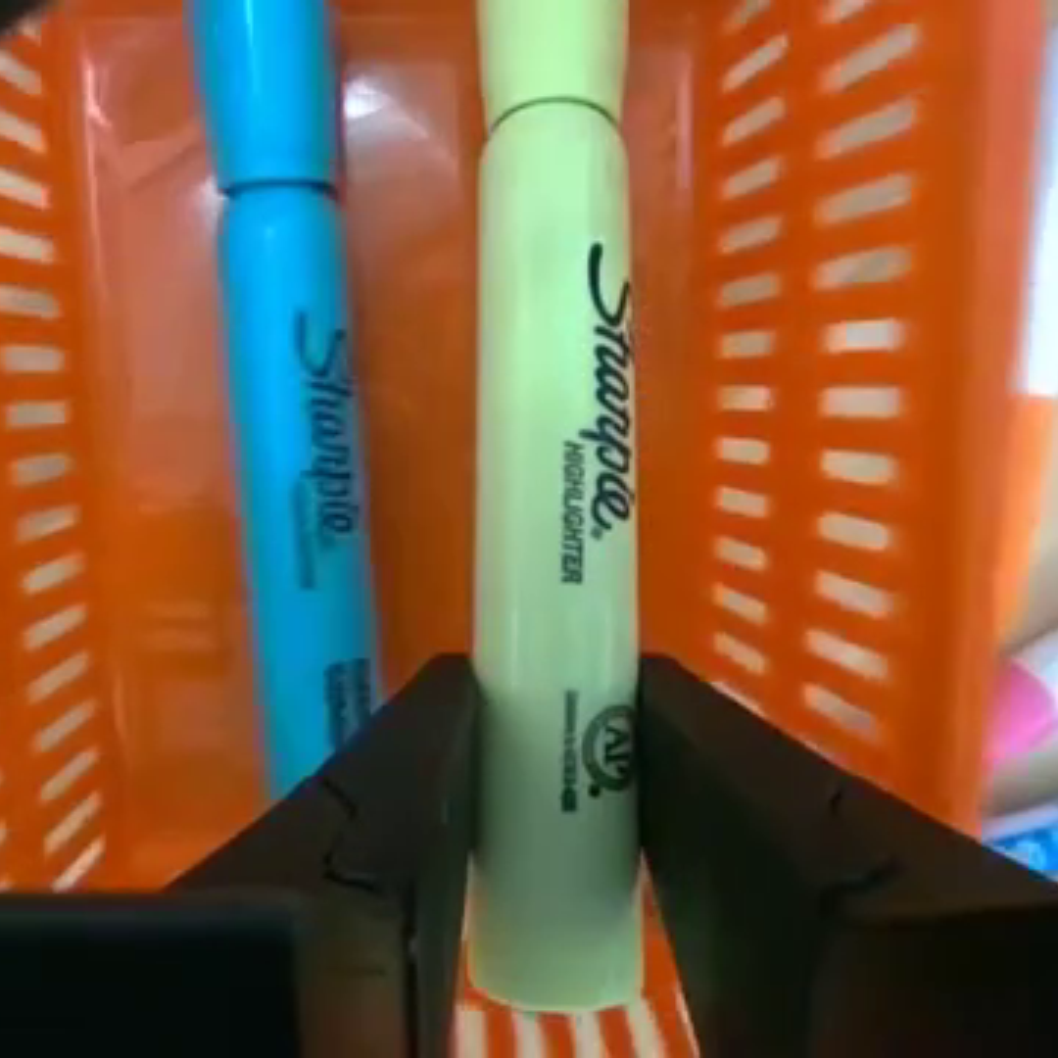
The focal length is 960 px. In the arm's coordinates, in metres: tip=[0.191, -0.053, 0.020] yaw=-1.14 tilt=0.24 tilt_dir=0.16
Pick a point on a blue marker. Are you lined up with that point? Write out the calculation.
Blue marker: at (265, 48)
Spot straight below the gripper: (559, 704)
Offset right in the picture ≈ -0.034 m
Offset up in the picture ≈ 0.077 m
Picture right, in the arm's axes = (cos(yaw), sin(yaw)) = (cos(-1.14), sin(-1.14)) = (0.418, -0.909)
Picture up, in the arm's axes = (-sin(yaw), cos(yaw)) = (0.909, 0.418)
Move = offset right · picture right + offset up · picture up = -0.034 · (0.418, -0.909) + 0.077 · (0.909, 0.418) = (0.056, 0.063) m
Target = tip + move = (0.191, -0.053) + (0.056, 0.063) = (0.247, 0.010) m
Length of the move = √(0.056² + 0.063²) = 0.084 m
Lined up (within 0.02 m)? 0.084 ≥ 0.02, so no
